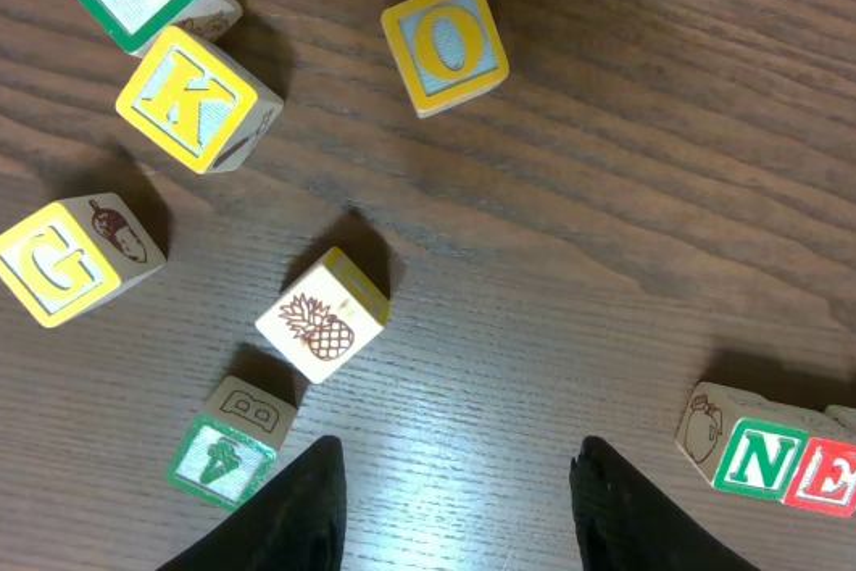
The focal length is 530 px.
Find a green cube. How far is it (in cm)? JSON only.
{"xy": [220, 466], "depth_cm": 17.7}
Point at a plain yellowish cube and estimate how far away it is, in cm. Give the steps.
Location: (439, 28)
Endpoints: (398, 65), (496, 26)
Size in the image = sqrt((496 - 398)^2 + (65 - 26)^2) = 105 px
True size ≈ 3.0 cm
Depth = focal length * true size / size in the image = 530 * 3.0 / 105 = 15.1 cm
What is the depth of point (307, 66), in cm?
17.5
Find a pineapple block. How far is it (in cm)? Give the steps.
Location: (324, 320)
Endpoints: (293, 283), (358, 348)
Size in the image = sqrt((358 - 293)^2 + (348 - 283)^2) = 92 px
True size ≈ 2.9 cm
Depth = focal length * true size / size in the image = 530 * 2.9 / 92 = 16.7 cm
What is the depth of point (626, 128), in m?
0.187
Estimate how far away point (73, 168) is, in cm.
17.8
